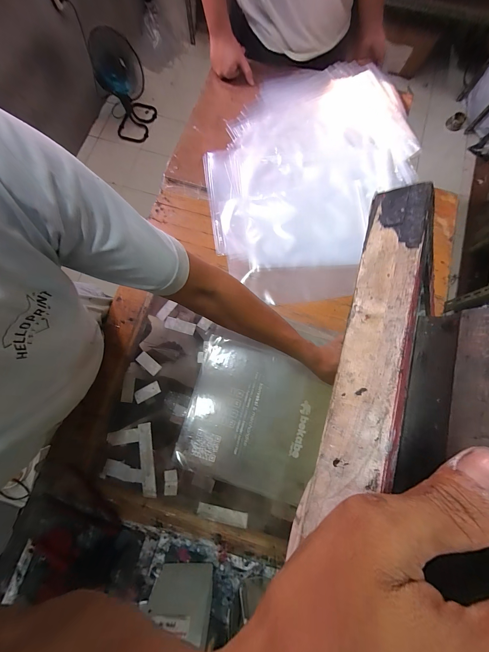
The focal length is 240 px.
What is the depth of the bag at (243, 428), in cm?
52.2
